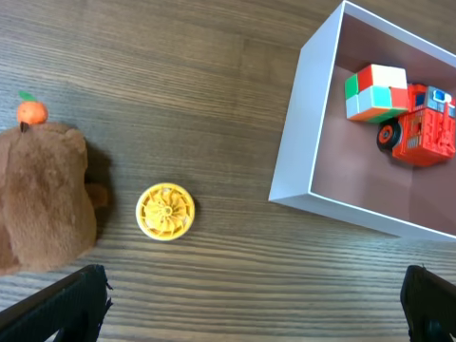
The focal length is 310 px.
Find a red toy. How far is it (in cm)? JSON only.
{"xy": [417, 134], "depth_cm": 33.2}
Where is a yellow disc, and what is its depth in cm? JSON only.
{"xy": [165, 203], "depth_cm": 27.2}
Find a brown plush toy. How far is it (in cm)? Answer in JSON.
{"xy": [28, 200], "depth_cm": 19.3}
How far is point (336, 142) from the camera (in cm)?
36.9
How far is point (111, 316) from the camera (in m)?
0.270
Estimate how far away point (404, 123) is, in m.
0.355
